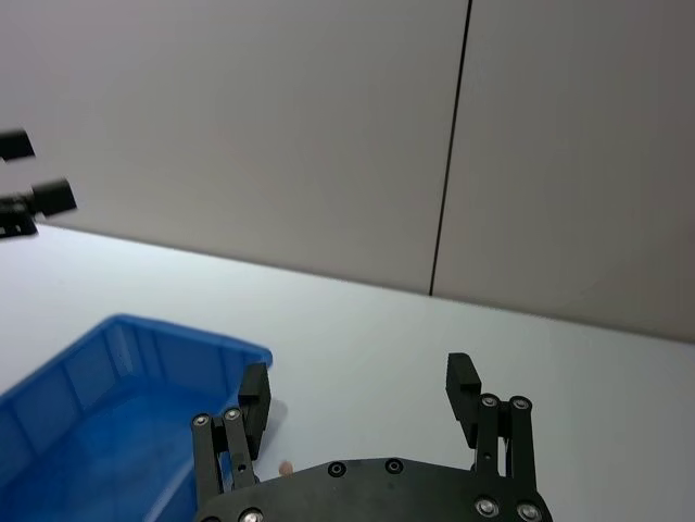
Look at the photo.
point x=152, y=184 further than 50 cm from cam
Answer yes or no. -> yes
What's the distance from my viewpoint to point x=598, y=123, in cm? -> Its depth is about 44.0 cm.
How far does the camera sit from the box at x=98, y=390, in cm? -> Around 40.9 cm.
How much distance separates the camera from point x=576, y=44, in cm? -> Close to 41.7 cm.
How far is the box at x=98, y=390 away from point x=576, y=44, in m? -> Approximately 0.576 m.
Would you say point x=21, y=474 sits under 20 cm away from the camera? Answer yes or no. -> no
